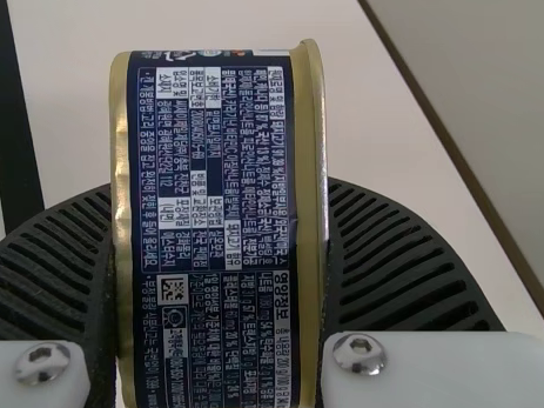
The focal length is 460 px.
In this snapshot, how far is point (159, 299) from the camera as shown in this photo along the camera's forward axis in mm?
92

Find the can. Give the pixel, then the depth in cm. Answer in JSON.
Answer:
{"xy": [217, 240], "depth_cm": 9.3}

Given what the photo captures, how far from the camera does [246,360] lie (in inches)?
3.75

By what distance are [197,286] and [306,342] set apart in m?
0.025

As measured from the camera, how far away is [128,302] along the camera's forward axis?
0.092m

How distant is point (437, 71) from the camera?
1.291 ft

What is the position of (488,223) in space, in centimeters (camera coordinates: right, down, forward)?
(16.3, 1.5, 35.2)

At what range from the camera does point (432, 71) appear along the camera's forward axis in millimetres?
396

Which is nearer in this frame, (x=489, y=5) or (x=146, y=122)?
(x=146, y=122)

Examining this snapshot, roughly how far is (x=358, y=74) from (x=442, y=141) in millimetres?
87

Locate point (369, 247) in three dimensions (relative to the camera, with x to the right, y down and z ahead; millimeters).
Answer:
(20, 9, 94)

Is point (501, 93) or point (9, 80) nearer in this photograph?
point (9, 80)

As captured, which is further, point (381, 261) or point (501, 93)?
point (501, 93)

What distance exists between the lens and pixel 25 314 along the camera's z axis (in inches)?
2.98

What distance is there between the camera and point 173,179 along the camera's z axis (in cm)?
9.2

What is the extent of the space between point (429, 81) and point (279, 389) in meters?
0.360

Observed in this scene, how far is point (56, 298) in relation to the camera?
81 millimetres

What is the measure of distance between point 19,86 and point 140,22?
10.3 cm
